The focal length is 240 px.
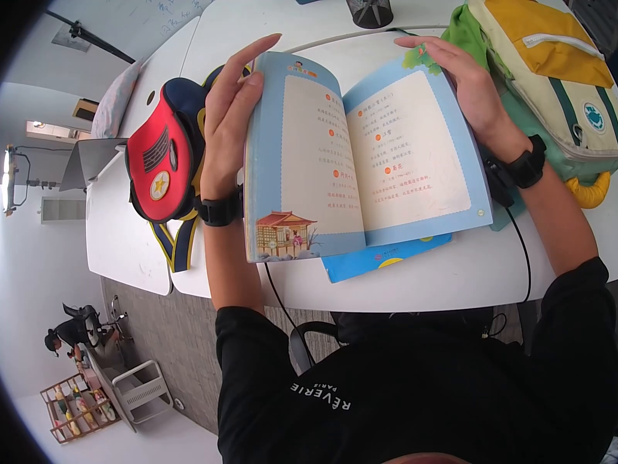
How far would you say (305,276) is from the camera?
377mm

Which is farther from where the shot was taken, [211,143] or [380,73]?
[380,73]

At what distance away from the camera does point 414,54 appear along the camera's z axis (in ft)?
0.606

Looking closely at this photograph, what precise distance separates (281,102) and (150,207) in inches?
15.21

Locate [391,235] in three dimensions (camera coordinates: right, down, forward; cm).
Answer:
(9.6, 0.4, 26.8)

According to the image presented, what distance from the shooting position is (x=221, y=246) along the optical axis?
28.9 centimetres

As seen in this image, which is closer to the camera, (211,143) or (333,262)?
(211,143)

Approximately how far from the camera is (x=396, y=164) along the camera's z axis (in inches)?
9.41

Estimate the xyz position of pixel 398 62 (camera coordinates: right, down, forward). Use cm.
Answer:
(9.4, -19.1, 20.2)

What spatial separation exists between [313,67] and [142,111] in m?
0.824

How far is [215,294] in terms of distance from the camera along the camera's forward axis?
0.331m

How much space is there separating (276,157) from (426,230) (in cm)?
17.3

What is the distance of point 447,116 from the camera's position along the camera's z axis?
184 mm

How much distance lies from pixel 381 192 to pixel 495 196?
139mm

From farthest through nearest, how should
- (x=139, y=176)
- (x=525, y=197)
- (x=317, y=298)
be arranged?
1. (x=139, y=176)
2. (x=317, y=298)
3. (x=525, y=197)

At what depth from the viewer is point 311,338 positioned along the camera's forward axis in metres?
1.235

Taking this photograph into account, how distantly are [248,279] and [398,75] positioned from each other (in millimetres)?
332

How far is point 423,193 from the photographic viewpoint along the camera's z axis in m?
0.224

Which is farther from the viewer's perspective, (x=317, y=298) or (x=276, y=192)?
(x=317, y=298)

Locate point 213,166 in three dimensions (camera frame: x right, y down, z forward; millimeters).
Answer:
(-95, -63, 215)

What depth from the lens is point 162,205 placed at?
0.409 metres

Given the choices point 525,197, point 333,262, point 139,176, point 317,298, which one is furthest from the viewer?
point 139,176

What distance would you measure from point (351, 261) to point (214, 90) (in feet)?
0.860
